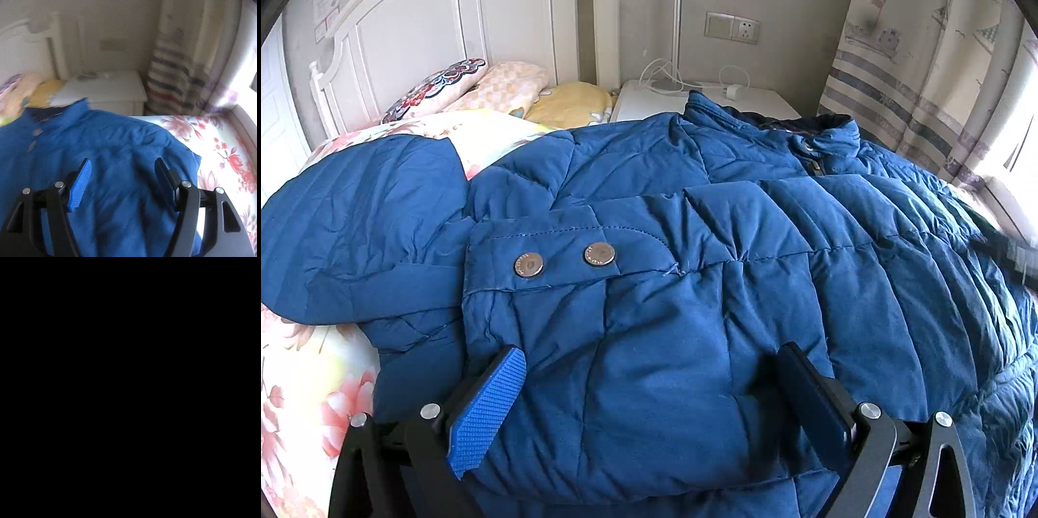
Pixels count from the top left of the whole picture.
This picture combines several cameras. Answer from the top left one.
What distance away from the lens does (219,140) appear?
0.749 feet

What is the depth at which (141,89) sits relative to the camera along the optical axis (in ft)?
2.148

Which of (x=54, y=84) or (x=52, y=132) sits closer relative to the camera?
(x=52, y=132)

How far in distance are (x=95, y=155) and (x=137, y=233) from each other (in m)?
0.116

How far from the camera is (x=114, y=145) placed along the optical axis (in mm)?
180

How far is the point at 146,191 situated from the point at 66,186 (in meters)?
0.091

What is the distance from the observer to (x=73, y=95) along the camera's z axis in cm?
60.9

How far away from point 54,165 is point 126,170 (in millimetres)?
99

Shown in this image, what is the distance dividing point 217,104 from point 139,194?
26.9cm

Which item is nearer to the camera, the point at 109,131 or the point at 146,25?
the point at 109,131

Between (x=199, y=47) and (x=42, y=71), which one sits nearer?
(x=199, y=47)

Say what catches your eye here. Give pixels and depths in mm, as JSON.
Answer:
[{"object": "floral bed", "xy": [222, 142], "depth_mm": 223}]

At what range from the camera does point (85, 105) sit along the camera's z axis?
9.75 inches

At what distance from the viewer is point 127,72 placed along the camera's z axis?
822 millimetres

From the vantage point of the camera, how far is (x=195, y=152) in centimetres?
20.9

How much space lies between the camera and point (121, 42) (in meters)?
0.700

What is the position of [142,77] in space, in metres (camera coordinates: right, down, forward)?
(0.108, -0.372, 0.841)

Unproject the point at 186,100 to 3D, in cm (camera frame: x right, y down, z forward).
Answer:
(24.4, -11.9, 46.6)
